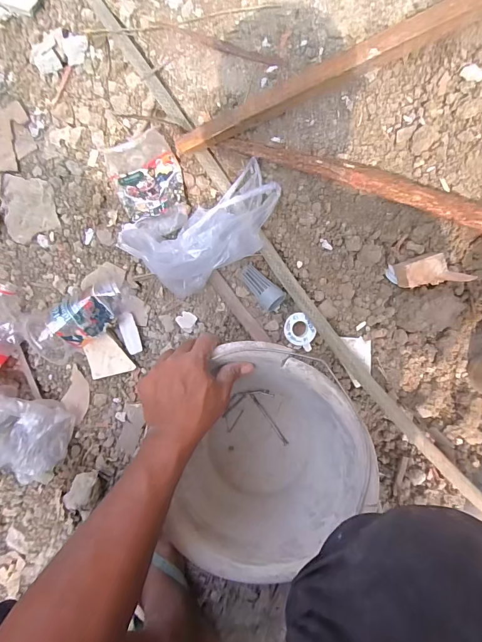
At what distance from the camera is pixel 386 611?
0.507 feet

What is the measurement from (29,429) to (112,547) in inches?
14.05

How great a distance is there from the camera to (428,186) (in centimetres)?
49.6

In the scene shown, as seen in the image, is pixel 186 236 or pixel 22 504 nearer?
pixel 186 236

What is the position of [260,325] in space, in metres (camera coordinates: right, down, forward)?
(0.032, 0.008, 0.588)

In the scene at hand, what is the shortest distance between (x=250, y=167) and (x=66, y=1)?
390 millimetres

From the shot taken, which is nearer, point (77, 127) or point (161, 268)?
point (161, 268)

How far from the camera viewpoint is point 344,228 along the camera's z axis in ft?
1.728

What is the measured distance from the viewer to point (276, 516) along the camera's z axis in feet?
1.609

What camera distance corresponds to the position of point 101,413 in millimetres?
625

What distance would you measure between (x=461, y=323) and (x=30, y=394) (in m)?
0.750

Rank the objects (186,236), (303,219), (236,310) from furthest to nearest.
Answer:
(236,310) > (303,219) > (186,236)

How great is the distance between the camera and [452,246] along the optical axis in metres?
0.538

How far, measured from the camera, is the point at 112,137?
570 millimetres

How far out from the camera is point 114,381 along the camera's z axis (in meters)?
0.619

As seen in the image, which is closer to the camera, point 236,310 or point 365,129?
point 365,129

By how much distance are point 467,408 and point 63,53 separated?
84.4 centimetres

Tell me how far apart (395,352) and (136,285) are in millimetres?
440

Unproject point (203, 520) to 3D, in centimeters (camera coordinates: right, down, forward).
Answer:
(-4.6, 24.1, 43.4)

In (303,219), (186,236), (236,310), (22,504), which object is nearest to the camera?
(186,236)

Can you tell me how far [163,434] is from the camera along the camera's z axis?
1.200 feet

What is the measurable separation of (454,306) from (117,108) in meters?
0.604

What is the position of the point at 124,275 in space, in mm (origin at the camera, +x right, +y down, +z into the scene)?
(-191, -75, 591)
